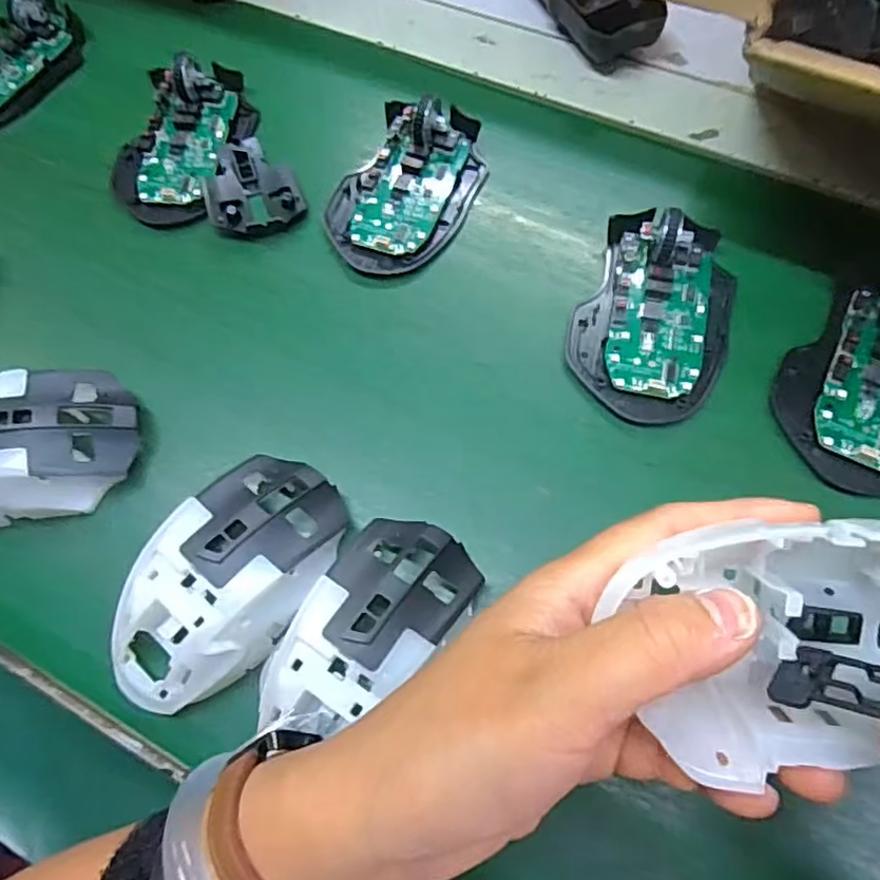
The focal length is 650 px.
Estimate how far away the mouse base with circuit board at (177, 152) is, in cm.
37.7
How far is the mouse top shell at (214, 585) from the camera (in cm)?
27.0
